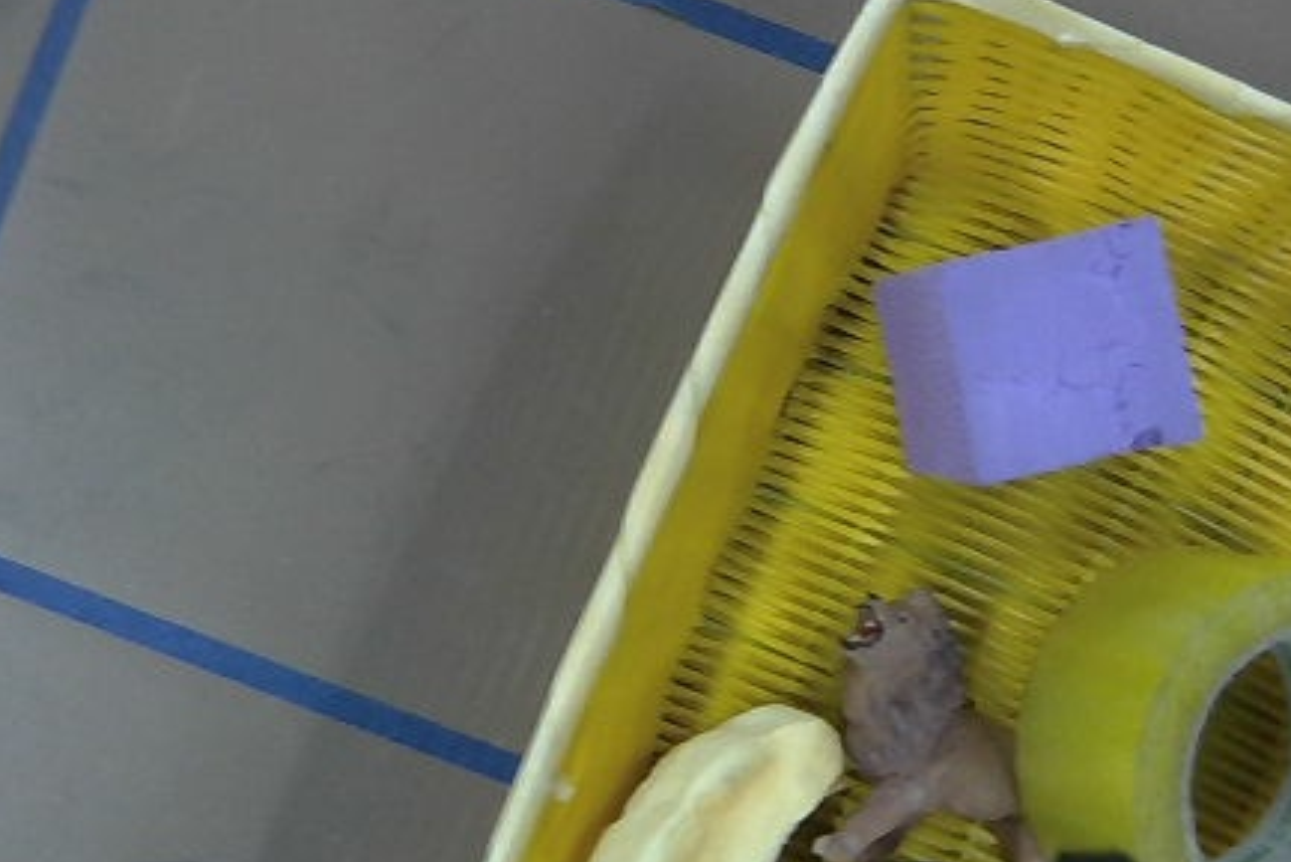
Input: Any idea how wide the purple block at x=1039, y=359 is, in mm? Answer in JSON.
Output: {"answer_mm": 77}
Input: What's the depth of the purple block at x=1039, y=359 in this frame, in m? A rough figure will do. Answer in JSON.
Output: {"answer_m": 0.35}
